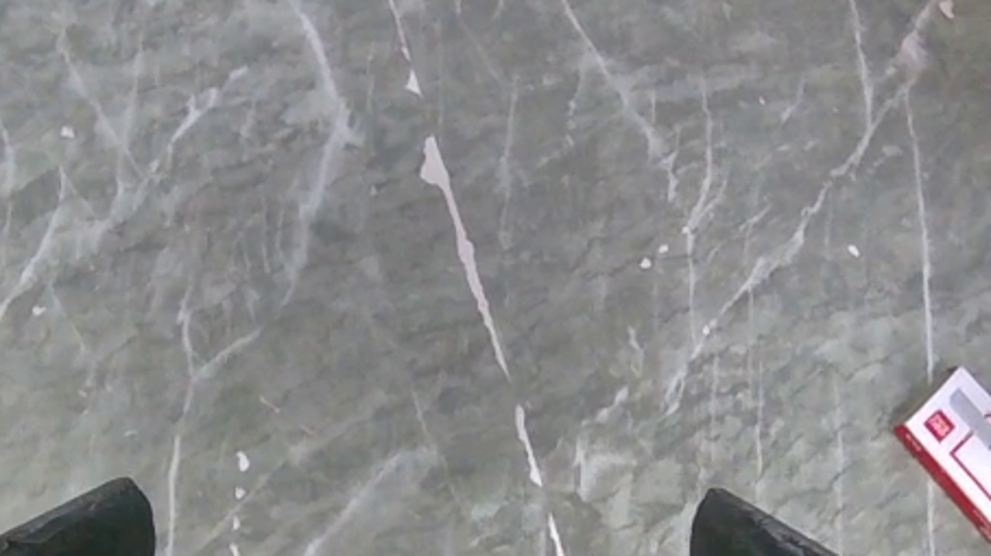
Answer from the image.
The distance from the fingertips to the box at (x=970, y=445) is 29.9 cm.
